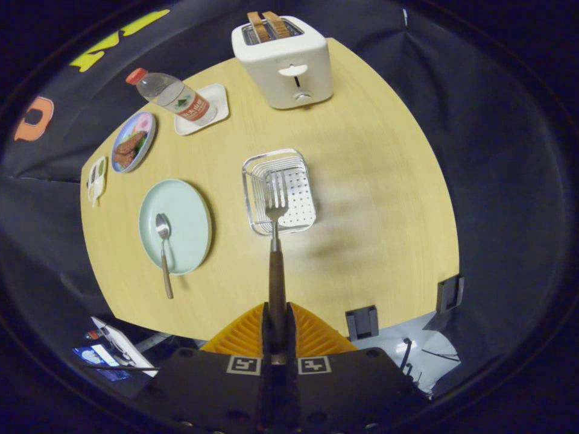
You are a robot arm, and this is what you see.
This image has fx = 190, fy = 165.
Q1. How far is the white tray near column 220, row 100 from the counter near column 372, row 199? Roughly is fine.
A1. 37cm

Q2. Depth reading at the white tray near column 220, row 100? Roughly is fine.
A2. 32cm

Q3. I need to know which is nearer the camera, the point at column 144, row 178 or the counter near column 372, row 199.
A3. the counter near column 372, row 199

Q4. distance the point at column 344, row 199 and the point at column 125, row 248
Roughly is fine.
A4. 56cm

